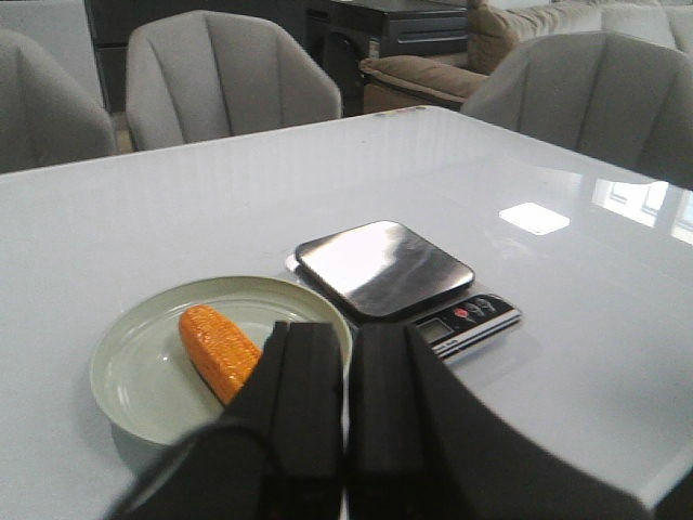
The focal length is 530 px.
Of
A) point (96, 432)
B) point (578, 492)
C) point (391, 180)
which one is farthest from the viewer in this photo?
point (391, 180)

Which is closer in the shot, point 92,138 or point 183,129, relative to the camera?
point 92,138

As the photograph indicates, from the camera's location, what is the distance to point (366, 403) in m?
0.087

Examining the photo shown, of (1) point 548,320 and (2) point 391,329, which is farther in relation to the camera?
(1) point 548,320

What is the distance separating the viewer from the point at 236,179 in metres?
0.793

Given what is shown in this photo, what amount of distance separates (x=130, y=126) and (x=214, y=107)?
0.771ft

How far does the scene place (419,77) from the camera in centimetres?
188.5

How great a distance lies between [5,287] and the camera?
533 mm

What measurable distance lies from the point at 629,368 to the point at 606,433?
86 mm

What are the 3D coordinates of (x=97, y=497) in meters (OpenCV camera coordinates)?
(-0.156, 0.163, 0.334)

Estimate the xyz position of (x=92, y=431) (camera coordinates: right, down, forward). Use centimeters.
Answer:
(-17.9, 13.8, 37.7)

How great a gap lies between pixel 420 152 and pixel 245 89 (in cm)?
53.8

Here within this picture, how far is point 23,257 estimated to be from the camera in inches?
22.94

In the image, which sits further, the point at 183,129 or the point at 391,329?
the point at 183,129

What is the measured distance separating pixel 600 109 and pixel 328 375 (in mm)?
1188

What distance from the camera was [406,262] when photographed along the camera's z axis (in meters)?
0.524

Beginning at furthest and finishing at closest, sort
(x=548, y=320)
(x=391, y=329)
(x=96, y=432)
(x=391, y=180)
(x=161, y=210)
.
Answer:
(x=391, y=180) > (x=161, y=210) > (x=548, y=320) > (x=96, y=432) > (x=391, y=329)

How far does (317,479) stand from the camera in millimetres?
71

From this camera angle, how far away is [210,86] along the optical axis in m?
1.231

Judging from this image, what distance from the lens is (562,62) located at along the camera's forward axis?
44.27 inches

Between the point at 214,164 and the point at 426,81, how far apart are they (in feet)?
3.945

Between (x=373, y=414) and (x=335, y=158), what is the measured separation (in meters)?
0.810

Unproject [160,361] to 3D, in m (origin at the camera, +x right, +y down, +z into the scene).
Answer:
(-0.150, 0.101, 0.430)
